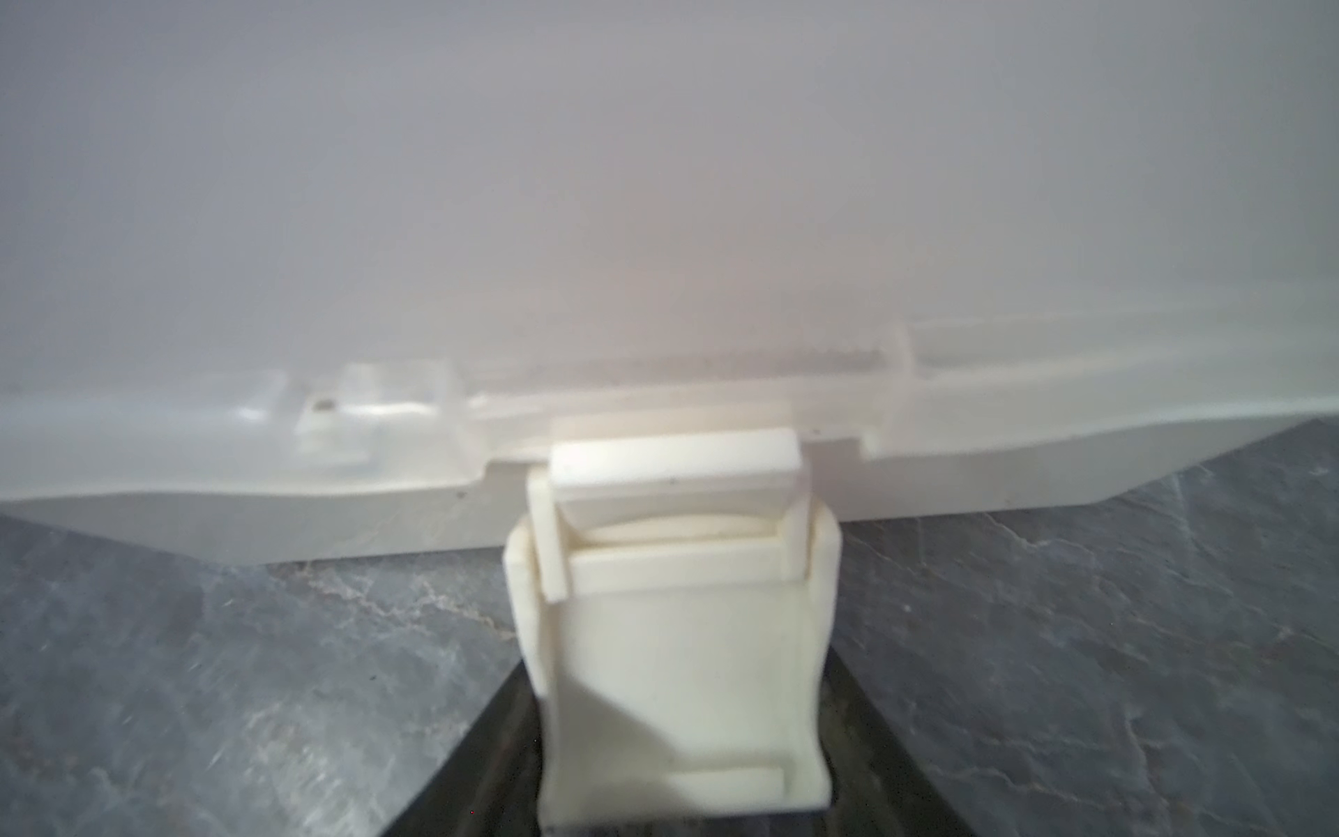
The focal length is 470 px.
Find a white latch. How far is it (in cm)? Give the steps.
Pixel: (676, 545)
Opposite edges: (519, 637), (832, 616)
Apparent size = √((832 − 519)² + (637 − 616)²) = 314 px
Physical size ≈ 4.9 cm
Distance from the camera = focal length × physical size ÷ apparent size = 470 × 4.9 ÷ 314 = 7.3 cm
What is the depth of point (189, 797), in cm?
10.1
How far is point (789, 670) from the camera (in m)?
0.076
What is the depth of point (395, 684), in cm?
11.0
